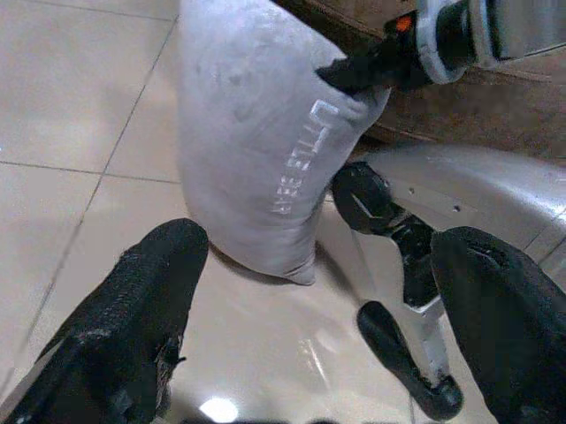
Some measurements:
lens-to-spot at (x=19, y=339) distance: 52.9 centimeters
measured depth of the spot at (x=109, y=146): 72.9 centimeters
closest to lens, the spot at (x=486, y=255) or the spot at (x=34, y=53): the spot at (x=486, y=255)
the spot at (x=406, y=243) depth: 40.3 centimeters
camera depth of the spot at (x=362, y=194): 37.8 centimeters
